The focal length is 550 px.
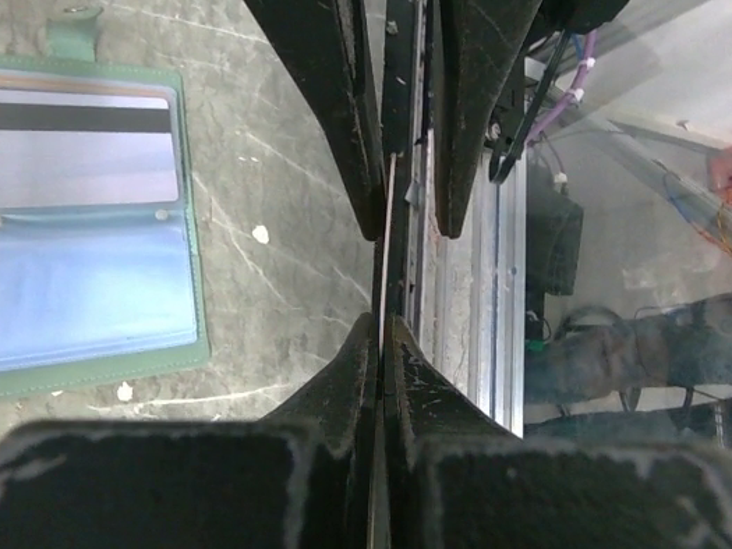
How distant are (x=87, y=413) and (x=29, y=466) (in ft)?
0.847

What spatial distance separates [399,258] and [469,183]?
0.818 feet

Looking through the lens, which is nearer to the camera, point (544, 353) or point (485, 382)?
point (485, 382)

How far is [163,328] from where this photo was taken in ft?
0.905

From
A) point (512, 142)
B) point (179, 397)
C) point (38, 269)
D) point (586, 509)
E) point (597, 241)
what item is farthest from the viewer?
point (597, 241)

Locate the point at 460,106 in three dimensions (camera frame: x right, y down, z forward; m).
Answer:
(0.018, -0.031, 0.100)

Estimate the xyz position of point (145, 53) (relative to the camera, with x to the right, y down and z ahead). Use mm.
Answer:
(-118, -118, 291)

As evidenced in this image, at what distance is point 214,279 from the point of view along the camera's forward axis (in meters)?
0.297

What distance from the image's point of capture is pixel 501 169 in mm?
387

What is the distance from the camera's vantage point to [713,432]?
51.2 cm

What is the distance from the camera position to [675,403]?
0.493m

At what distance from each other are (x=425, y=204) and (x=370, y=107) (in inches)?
10.31

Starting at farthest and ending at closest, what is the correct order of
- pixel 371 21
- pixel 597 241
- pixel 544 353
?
1. pixel 597 241
2. pixel 544 353
3. pixel 371 21

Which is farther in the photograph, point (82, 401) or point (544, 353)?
point (544, 353)

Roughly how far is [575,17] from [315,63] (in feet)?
0.884

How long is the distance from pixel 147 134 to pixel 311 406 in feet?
0.745

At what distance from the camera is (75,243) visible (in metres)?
0.260

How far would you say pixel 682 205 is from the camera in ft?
1.796

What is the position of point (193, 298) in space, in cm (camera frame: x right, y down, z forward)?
(-8.9, 1.2, 28.5)

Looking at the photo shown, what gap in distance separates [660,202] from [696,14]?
0.384m

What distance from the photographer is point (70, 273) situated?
0.847 feet

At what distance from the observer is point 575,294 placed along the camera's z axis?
1.493 ft

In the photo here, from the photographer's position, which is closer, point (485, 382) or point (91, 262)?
point (91, 262)
